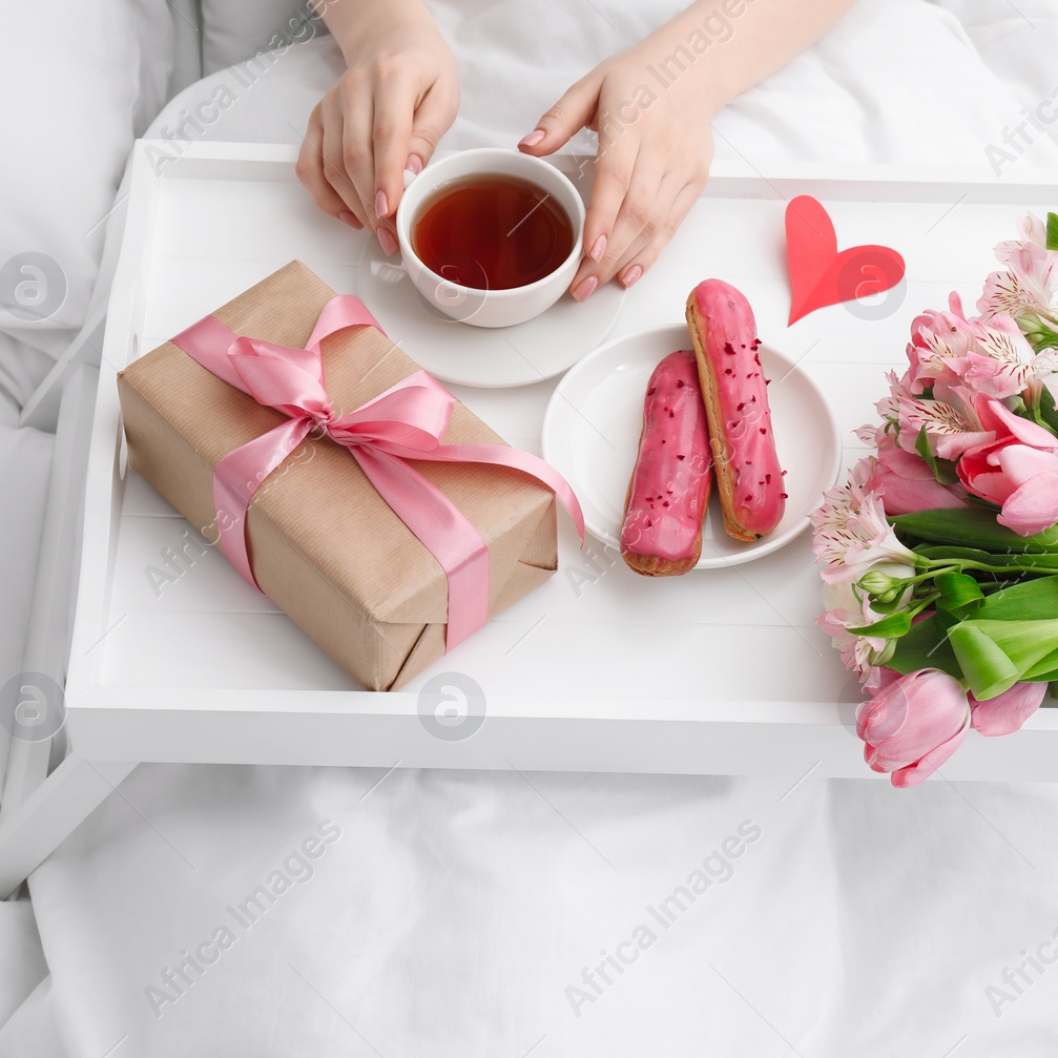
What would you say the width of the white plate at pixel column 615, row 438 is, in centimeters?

approximately 13.8 centimeters

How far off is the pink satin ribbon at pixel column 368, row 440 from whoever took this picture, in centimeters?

approximately 73.2 centimeters

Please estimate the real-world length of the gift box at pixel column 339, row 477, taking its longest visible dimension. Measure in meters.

approximately 0.182 meters

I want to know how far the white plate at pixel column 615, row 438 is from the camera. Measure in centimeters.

approximately 81.4 centimeters

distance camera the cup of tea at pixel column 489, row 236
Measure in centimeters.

approximately 82.1 centimeters

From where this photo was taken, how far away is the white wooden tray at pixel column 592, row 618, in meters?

approximately 0.769 meters

